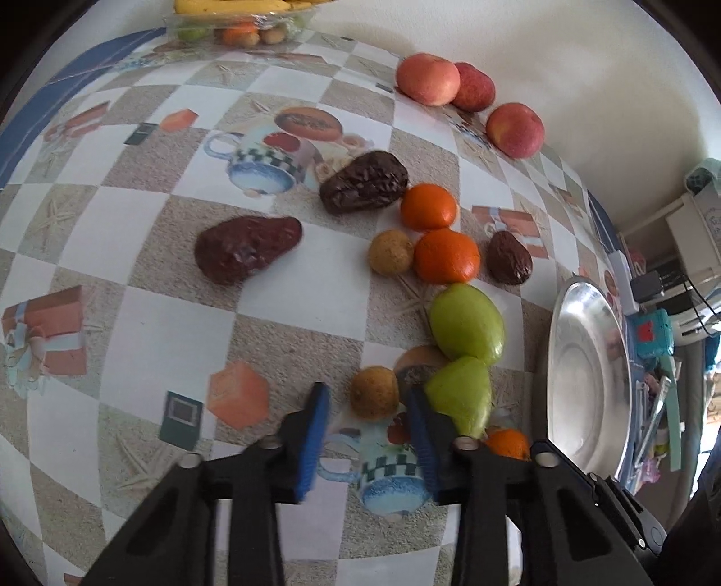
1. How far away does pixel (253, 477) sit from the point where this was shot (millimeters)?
61 mm
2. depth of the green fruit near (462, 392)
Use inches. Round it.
5 in
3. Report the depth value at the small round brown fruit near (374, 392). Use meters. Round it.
0.12 m
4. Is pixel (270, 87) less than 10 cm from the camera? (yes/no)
no
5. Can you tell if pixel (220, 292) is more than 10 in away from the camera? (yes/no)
no
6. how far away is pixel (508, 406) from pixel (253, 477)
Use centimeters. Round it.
18 cm
